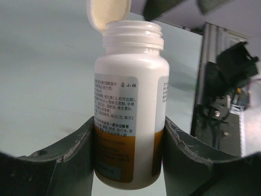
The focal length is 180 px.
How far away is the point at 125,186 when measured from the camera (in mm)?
108

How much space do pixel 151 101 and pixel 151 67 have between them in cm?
1.9

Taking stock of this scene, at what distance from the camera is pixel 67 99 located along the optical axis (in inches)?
16.86

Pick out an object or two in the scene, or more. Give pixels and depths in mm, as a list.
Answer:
- bottle [130,102]: 98 mm

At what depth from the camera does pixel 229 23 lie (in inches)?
25.28

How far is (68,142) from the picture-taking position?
89 millimetres

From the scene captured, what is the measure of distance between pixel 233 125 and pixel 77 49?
478mm

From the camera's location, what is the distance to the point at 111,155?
0.106m

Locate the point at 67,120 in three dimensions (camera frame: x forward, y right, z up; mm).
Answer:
(401, -143, -52)

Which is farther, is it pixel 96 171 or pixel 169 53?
pixel 169 53

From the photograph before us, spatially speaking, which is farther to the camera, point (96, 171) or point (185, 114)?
point (185, 114)

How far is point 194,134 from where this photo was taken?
0.428m

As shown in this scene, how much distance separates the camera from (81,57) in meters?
0.498

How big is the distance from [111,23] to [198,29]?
2.203 feet

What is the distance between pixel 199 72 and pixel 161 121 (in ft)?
1.564

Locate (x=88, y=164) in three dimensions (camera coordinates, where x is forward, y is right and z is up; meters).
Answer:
(0.105, -0.025, -0.040)

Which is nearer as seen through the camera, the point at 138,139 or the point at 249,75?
the point at 138,139

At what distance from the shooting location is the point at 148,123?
10.3cm
